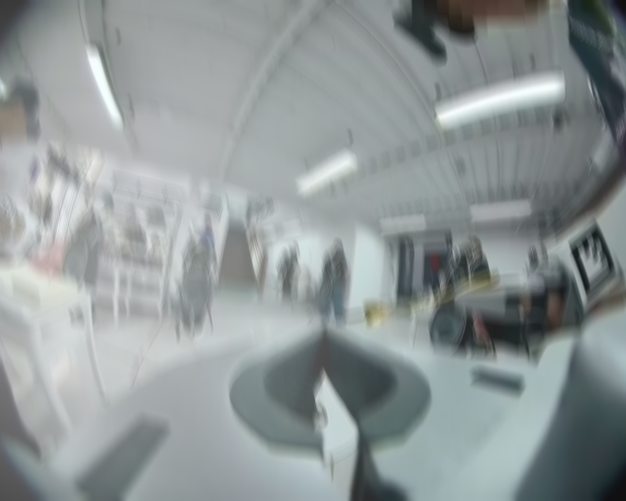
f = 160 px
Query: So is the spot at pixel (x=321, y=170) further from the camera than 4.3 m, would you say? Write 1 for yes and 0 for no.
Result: 0
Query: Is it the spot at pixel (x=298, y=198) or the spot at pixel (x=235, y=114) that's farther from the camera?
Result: spot at pixel (x=298, y=198)
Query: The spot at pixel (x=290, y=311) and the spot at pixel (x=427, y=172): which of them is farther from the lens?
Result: spot at pixel (x=290, y=311)
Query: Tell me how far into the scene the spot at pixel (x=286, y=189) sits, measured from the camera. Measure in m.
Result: 3.76
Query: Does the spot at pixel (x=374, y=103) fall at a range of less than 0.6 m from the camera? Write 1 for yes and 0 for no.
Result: 0
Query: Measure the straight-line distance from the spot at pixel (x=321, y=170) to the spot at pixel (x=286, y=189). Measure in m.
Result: 1.88
